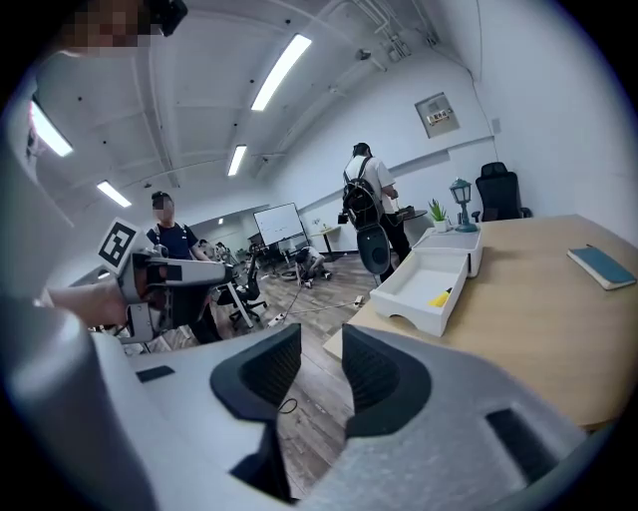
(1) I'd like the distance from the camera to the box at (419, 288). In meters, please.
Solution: around 0.361 meters
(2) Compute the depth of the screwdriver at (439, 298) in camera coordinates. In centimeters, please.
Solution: around 27.4 centimeters
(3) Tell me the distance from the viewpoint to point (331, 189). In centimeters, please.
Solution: around 309.0 centimeters
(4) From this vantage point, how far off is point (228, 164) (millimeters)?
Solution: around 3538 millimeters
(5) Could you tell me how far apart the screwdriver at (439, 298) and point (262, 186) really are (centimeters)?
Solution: around 550.8 centimeters
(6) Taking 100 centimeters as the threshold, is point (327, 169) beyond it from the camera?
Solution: yes
